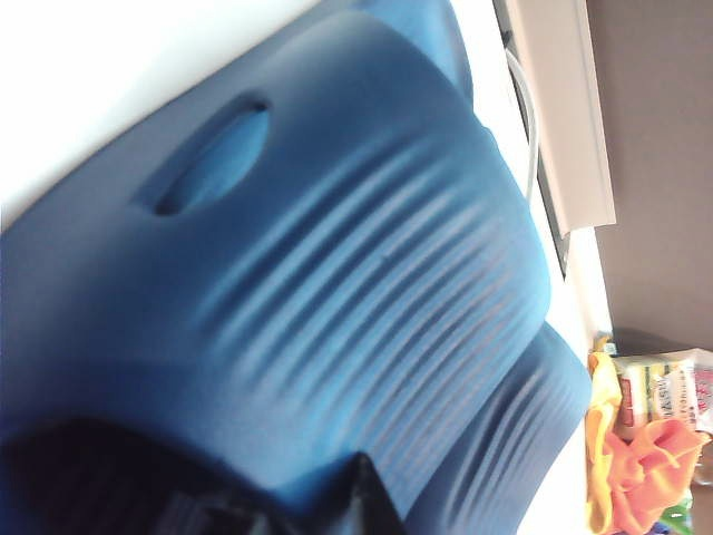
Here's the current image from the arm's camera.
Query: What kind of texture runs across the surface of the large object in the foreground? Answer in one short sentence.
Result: It has a row of parallel raised ridges.
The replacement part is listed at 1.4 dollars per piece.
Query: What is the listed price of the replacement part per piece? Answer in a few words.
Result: 1.4 dollars per piece
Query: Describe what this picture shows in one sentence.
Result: A close-up of blue ridged objects, one with an oval hole, on a white surface, with orange and yellow fabric-like items and a printed package off to the right.
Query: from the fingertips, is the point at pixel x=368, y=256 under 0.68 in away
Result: no
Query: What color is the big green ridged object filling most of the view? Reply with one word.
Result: Blue
